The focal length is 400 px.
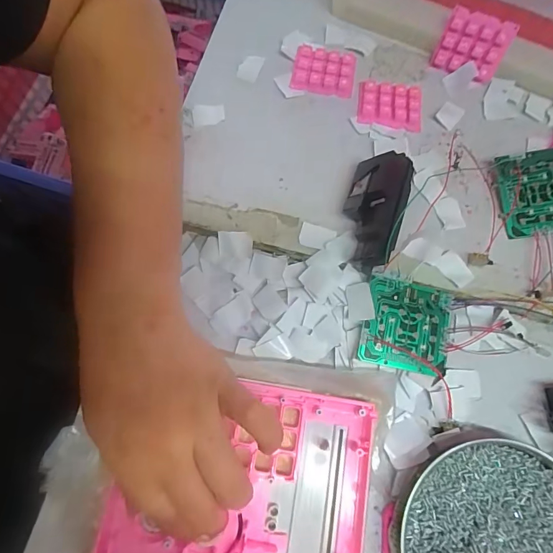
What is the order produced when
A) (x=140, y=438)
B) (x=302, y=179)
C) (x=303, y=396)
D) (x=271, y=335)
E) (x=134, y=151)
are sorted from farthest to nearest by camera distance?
1. (x=302, y=179)
2. (x=271, y=335)
3. (x=303, y=396)
4. (x=134, y=151)
5. (x=140, y=438)

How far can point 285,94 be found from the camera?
0.381 m

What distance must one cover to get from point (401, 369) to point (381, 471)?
0.076m

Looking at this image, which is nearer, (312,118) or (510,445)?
(510,445)

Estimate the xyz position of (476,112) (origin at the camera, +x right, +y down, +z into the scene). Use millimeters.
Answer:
(188, -154, 374)

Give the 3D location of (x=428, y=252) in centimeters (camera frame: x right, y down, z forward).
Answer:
(12.4, -2.0, 32.6)

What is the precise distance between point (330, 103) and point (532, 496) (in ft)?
1.172

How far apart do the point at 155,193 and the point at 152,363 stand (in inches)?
3.99

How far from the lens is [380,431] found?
280 mm

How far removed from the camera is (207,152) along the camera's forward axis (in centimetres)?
36.4

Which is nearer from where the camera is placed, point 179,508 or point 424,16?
point 179,508

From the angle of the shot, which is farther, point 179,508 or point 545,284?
point 545,284

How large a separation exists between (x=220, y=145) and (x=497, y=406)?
0.318 m

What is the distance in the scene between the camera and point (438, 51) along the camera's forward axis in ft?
1.242

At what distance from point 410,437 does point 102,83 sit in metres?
0.318

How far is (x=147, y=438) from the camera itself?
0.208 m

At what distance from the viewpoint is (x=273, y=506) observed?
262mm

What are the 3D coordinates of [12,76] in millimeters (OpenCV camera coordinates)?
(-546, -414, 825)

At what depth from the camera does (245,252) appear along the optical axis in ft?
1.101

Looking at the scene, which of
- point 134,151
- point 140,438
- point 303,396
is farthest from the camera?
point 303,396

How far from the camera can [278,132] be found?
373 millimetres

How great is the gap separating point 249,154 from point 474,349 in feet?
0.830

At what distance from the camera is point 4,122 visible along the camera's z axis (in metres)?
0.828
